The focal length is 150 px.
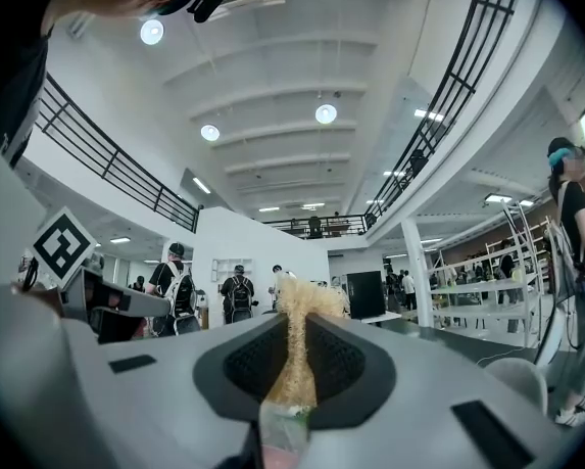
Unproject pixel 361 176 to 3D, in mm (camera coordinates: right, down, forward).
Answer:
(2346, -1992, 4763)

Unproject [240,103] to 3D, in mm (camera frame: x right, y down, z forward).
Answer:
(-1444, -3564, 3360)

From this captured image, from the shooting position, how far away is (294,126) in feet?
13.404

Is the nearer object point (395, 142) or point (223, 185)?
point (395, 142)

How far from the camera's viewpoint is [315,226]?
5.562 metres

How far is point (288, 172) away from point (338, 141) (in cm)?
220.1

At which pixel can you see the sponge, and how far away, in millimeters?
(300, 309), 108 millimeters

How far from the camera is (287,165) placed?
547.1 centimetres

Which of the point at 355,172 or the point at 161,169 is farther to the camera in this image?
the point at 355,172

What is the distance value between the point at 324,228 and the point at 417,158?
11.885 feet

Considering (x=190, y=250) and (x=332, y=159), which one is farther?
(x=332, y=159)

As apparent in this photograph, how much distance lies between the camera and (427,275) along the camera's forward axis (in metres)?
2.388

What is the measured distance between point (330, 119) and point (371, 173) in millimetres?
2416

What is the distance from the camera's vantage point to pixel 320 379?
0.270ft

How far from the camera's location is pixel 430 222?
3.074 m

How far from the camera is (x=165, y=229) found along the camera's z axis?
3.310 meters

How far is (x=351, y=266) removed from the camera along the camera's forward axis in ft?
17.174

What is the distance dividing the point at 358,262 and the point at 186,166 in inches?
262.35
